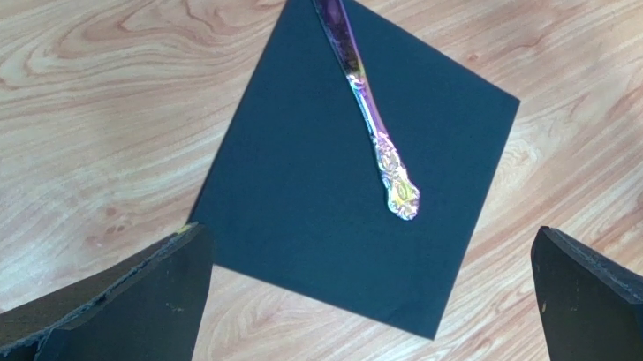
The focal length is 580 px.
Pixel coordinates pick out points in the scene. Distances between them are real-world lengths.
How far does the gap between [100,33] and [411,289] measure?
267mm

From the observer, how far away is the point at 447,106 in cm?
42.5

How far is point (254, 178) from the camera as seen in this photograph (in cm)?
37.9

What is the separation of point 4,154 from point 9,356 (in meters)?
0.296

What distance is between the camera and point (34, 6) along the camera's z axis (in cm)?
33.5

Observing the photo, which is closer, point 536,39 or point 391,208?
point 391,208

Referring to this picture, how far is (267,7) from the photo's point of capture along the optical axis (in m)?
0.378

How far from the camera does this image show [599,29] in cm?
47.5

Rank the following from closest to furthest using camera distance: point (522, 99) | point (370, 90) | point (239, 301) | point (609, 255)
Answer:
point (239, 301) → point (370, 90) → point (522, 99) → point (609, 255)

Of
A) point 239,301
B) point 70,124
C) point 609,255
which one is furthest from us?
point 609,255

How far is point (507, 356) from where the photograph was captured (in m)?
0.451

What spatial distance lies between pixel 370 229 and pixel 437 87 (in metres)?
0.117

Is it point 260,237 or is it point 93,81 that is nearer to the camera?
point 93,81

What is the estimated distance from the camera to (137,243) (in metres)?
0.356

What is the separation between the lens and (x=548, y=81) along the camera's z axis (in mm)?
457

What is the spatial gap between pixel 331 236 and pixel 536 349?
0.207 m

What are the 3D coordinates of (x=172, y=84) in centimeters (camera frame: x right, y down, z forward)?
(-9.0, -5.9, 36.0)

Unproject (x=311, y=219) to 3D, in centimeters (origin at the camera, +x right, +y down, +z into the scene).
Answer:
(-0.6, 2.6, 39.2)

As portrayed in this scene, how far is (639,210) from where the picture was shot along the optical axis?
49.6cm

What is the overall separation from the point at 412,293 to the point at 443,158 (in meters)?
0.103

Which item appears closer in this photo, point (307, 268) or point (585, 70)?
point (307, 268)

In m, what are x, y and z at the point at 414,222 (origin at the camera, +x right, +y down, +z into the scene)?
(0.069, 0.031, 0.418)

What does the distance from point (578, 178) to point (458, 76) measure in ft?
0.474
